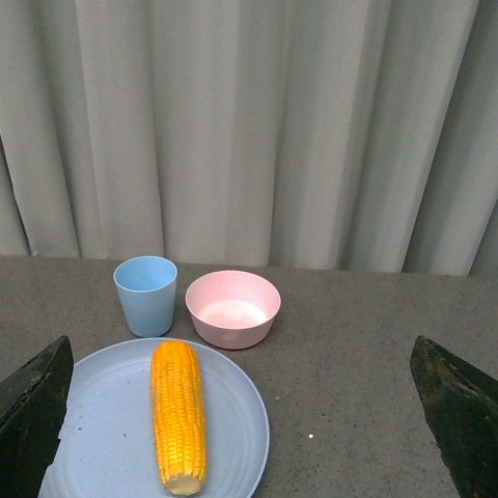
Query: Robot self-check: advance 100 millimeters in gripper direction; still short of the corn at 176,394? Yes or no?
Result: Yes
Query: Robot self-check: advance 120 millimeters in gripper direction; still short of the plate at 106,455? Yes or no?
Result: Yes
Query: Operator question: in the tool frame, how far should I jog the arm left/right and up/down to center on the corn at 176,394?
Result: Left: 0.030 meters, down: 0.240 meters
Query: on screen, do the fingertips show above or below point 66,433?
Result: Above
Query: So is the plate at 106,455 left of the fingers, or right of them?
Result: Left
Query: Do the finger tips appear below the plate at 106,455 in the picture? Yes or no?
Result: No
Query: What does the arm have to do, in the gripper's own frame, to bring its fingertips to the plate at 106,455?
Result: Left: 0.096 meters, down: 0.287 meters, forward: 0.162 meters
